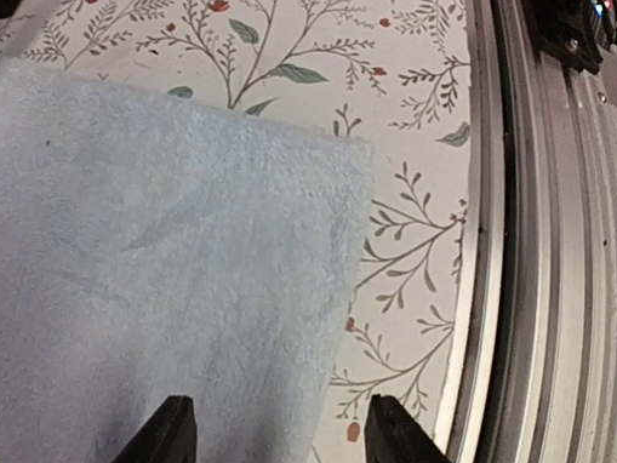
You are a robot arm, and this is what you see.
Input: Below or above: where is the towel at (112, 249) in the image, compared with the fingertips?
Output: above
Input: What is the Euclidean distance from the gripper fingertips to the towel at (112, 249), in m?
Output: 0.092
